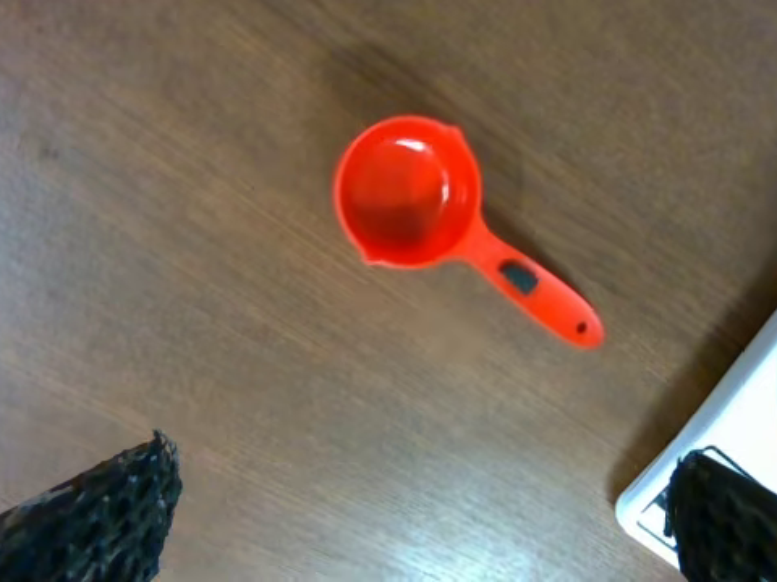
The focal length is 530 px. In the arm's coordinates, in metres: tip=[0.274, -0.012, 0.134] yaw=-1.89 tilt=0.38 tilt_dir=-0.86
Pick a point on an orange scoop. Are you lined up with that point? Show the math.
Orange scoop: pixel (407, 191)
Going straight down, the gripper lands at: (366, 324)
Offset right in the image ~ 0.017 m
Offset up in the image ~ 0.059 m
Image right, in the arm's axes = (cos(yaw), sin(yaw)) = (cos(-1.89), sin(-1.89)) = (-0.314, -0.949)
Image up, in the arm's axes = (-sin(yaw), cos(yaw)) = (0.949, -0.314)
Move = offset right * image right + offset up * image up = 0.017 * (-0.314, -0.949) + 0.059 * (0.949, -0.314) = (0.051, -0.035) m
New position = tip + move = (0.274, -0.012) + (0.051, -0.035) = (0.325, -0.047) m
Length of the move = sqrt(0.051**2 + (-0.035)**2) = 0.062 m
Lined up (within 0.02 m)? 0.062 >= 0.02, so no
